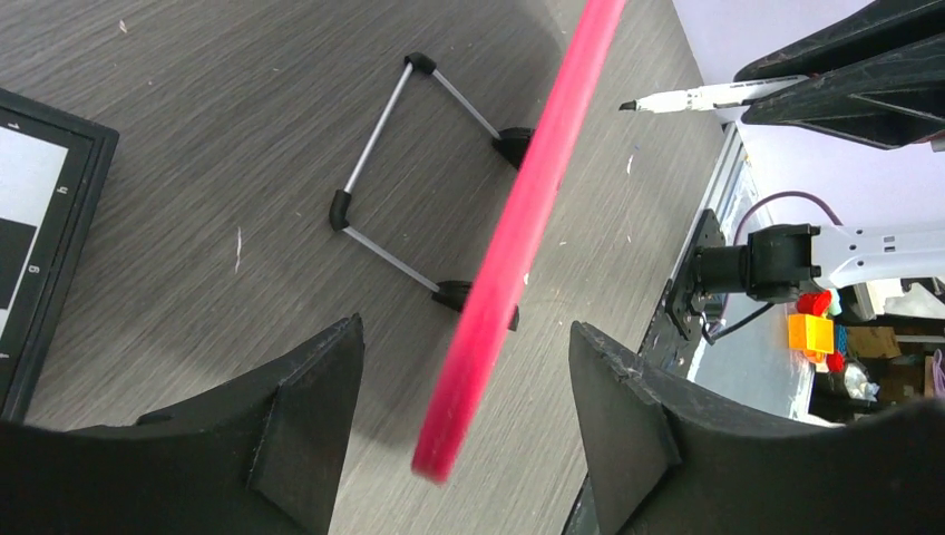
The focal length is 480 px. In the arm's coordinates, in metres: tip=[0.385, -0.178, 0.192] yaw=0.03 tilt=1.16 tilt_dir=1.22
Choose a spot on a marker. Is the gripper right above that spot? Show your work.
Marker: at (723, 95)
Going straight down, the gripper lands at: (272, 333)
Gap right in the image ≈ 0.106 m
Gap up in the image ≈ 0.097 m
Image right, in the arm's axes = (cos(yaw), sin(yaw)) = (cos(0.03), sin(0.03)) = (1.000, 0.030)
Image up, in the arm's axes = (-sin(yaw), cos(yaw)) = (-0.030, 1.000)
Move = gap right × image right + gap up × image up = 0.106 × (1.000, 0.030) + 0.097 × (-0.030, 1.000) = (0.103, 0.100) m
Target = tip + move = (0.385, -0.178) + (0.103, 0.100) = (0.488, -0.078) m
Length of the move = √(0.103² + 0.100²) = 0.144 m
Lined up (within 0.02 m)? 0.144 ≥ 0.02, so no
